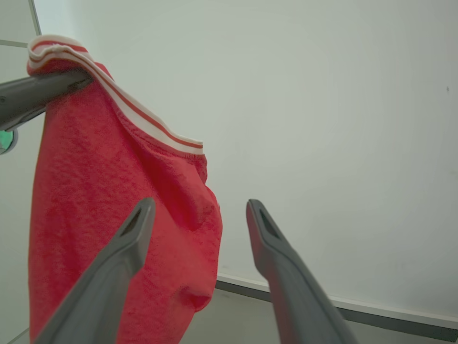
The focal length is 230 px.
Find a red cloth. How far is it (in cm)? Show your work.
Pixel: (116, 160)
Edges: (33, 190), (209, 189)
Size in the image = √((209 − 33)² + (190 − 189)²) = 176 px
Physical size ≈ 13.2 cm
Distance from the camera = focal length × physical size ÷ size in the image = 230 × 13.2 ÷ 176 = 17.2 cm
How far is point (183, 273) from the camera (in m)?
0.196
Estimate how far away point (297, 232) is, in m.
0.653
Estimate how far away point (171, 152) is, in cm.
18.6
